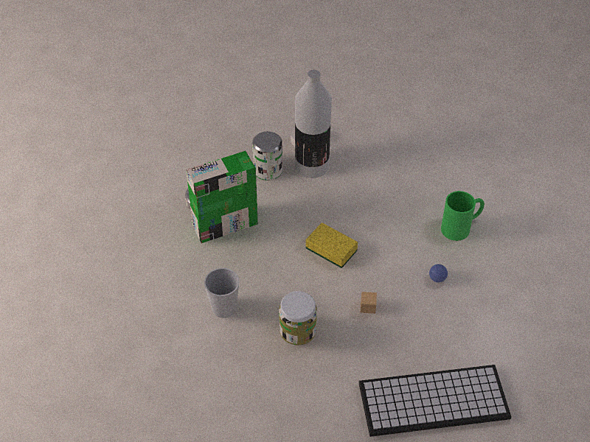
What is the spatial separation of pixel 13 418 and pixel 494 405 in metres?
1.011

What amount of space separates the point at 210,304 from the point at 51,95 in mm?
871

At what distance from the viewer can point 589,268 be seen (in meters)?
2.369

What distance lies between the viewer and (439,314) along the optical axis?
2.281m

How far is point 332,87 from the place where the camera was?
278.0 cm

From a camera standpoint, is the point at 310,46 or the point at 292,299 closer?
the point at 292,299

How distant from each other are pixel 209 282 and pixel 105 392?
328 mm

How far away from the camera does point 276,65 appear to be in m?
2.838

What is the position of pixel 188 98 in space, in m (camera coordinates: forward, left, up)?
(2.749, 0.292, 0.337)

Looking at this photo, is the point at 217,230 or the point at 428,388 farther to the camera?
the point at 217,230

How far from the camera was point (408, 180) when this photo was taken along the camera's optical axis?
2552mm

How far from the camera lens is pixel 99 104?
2731 millimetres

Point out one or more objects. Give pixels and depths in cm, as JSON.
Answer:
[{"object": "can", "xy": [268, 155], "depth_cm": 247.6}, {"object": "bottle", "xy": [313, 127], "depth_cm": 242.0}]

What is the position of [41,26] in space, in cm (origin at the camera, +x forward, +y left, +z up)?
(295.0, 74.6, 57.4)

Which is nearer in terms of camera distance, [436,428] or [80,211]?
[436,428]

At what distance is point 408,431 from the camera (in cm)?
208.3

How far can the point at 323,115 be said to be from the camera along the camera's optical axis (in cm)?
239.8

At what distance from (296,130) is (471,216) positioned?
1.564ft
